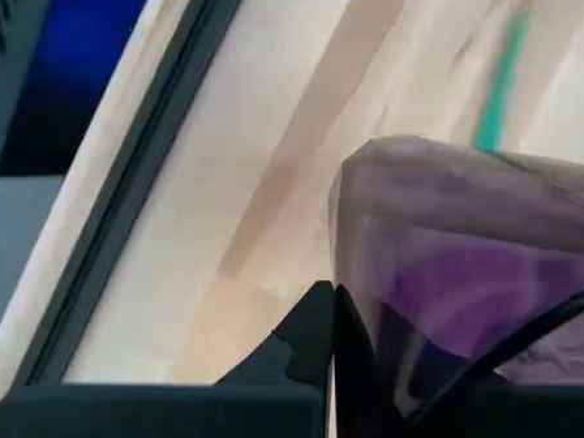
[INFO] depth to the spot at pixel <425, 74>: 24.5 cm
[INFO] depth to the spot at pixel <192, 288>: 24.6 cm
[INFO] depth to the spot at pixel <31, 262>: 23.3 cm
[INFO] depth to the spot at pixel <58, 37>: 37.5 cm
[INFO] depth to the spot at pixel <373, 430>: 7.3 cm
